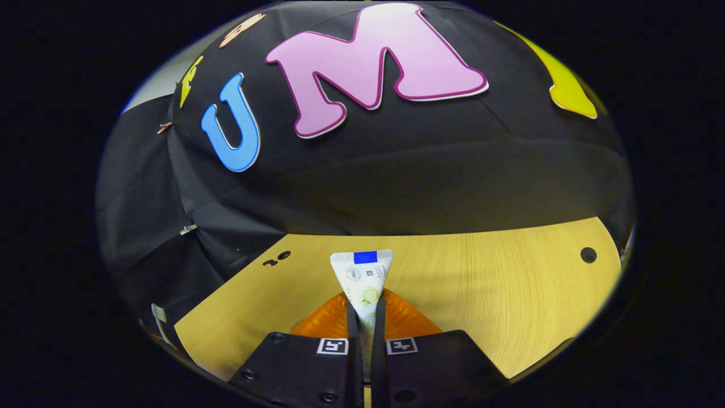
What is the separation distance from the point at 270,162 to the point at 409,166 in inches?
14.56

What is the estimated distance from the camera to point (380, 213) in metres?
0.455

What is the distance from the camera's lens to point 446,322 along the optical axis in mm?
210

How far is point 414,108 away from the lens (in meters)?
0.252

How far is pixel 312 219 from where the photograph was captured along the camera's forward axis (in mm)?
578

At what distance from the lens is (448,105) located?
0.228 metres

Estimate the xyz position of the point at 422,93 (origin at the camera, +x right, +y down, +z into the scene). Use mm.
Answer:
(97, -212, 228)

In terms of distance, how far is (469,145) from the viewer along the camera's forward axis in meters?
0.261

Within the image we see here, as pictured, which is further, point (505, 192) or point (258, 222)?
point (258, 222)

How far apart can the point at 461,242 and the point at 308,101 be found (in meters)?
0.490

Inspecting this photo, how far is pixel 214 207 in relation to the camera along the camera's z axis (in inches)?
27.26

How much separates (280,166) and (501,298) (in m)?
0.592

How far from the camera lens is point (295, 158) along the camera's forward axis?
0.409 metres

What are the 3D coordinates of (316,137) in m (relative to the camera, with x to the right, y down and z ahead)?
(-0.099, -0.171, 0.349)

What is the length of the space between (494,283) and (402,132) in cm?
34.8

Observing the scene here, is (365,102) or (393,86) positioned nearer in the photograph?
(393,86)

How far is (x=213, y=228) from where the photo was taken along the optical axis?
71.4cm

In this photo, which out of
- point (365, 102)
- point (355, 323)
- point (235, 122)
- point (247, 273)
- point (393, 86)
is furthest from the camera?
point (247, 273)

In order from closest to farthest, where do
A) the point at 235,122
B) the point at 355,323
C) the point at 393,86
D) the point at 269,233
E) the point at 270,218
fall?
the point at 355,323, the point at 393,86, the point at 235,122, the point at 270,218, the point at 269,233

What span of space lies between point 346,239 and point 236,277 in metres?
0.490

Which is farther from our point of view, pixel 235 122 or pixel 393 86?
pixel 235 122

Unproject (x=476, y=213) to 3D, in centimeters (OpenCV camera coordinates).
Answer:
(25.5, 1.3, 35.4)

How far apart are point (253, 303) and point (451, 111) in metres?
0.672
